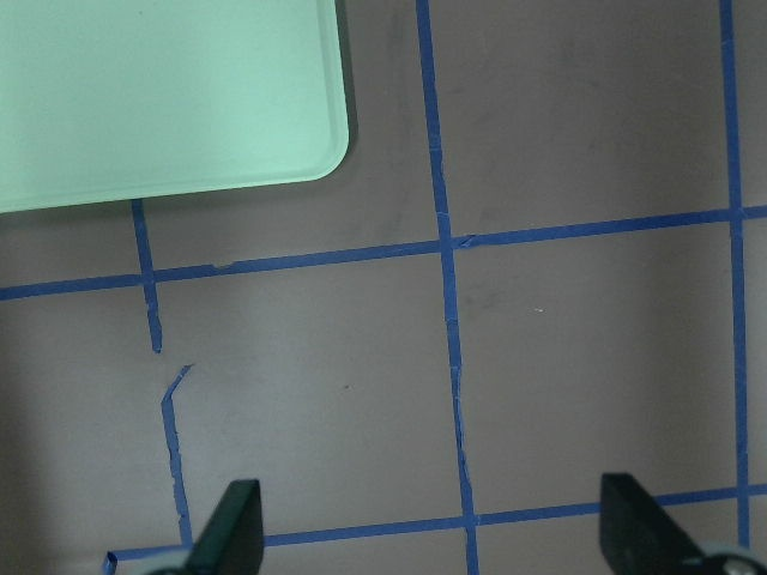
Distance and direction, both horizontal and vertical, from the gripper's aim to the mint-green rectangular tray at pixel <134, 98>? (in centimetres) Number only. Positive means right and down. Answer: [-21.0, -17.7]
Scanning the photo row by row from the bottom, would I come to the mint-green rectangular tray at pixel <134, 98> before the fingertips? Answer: No.
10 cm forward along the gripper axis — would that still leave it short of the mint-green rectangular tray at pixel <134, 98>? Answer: Yes.
